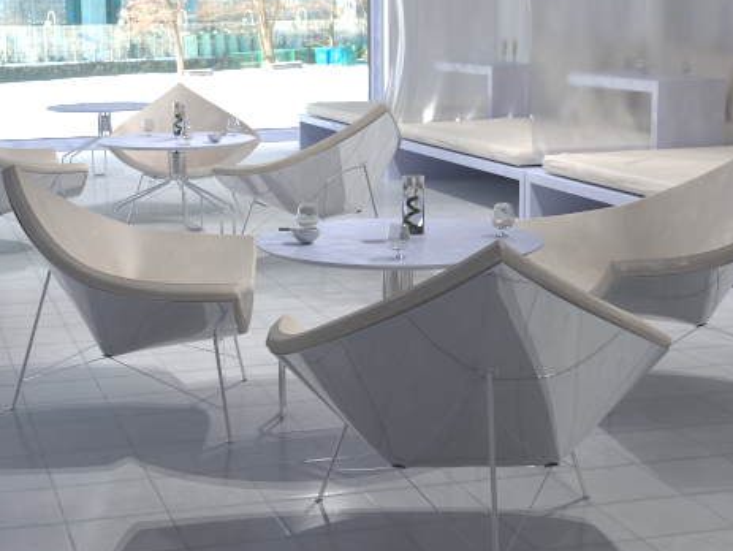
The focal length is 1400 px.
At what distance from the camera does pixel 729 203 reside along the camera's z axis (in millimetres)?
4624

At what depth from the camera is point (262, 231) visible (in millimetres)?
7580

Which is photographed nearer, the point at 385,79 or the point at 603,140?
the point at 603,140

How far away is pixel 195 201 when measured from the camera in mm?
8758

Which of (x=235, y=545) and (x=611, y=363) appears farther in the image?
(x=235, y=545)

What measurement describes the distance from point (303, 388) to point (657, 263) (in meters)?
1.17

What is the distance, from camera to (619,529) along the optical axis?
334cm

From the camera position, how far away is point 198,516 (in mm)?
3379

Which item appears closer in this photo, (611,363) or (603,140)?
(611,363)

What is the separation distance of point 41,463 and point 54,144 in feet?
27.8

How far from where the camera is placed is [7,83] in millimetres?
13219

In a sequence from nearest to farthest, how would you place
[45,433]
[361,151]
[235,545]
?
[235,545], [45,433], [361,151]

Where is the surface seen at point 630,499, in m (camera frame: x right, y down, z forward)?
(0.64, 0.55, 3.54)

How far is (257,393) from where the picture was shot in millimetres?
4451

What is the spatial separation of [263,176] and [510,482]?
10.0 feet

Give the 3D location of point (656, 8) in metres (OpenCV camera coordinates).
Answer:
(1.54, -1.44, 7.72)

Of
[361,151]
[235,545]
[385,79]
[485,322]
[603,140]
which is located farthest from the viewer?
[385,79]

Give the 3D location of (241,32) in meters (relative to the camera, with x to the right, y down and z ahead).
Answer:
(-1.24, -2.42, 13.88)

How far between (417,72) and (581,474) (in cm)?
629

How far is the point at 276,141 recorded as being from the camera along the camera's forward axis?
12.5m

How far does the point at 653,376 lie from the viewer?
184 inches

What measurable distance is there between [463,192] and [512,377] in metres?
6.22

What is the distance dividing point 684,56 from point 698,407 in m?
3.90
